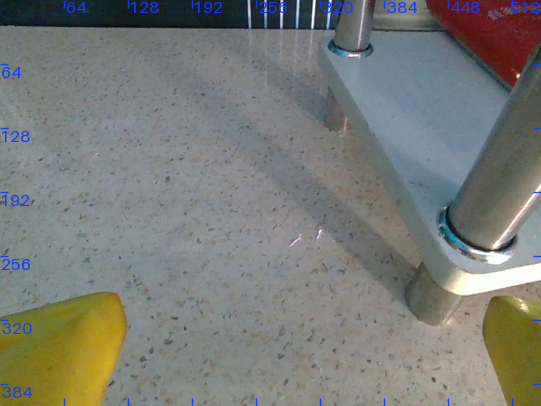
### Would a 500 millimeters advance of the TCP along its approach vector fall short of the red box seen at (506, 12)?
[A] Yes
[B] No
[B] No

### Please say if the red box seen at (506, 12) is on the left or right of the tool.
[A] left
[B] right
[B] right

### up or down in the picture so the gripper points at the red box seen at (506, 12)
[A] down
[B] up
[B] up

